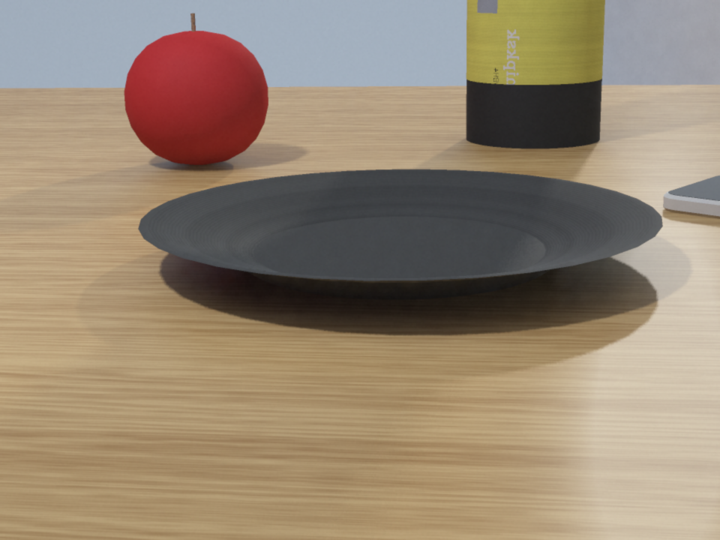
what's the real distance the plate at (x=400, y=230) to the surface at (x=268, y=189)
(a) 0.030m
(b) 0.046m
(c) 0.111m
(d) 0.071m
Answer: (d) 0.071m
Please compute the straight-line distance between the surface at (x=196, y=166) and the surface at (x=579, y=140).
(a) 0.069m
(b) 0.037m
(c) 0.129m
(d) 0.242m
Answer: (d) 0.242m
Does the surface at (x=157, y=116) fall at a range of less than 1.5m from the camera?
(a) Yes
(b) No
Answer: (a) Yes
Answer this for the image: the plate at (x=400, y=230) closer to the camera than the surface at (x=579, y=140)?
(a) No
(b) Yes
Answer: (b) Yes
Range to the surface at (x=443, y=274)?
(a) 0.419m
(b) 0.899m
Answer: (a) 0.419m
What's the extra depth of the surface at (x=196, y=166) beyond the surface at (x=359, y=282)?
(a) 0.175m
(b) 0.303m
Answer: (b) 0.303m
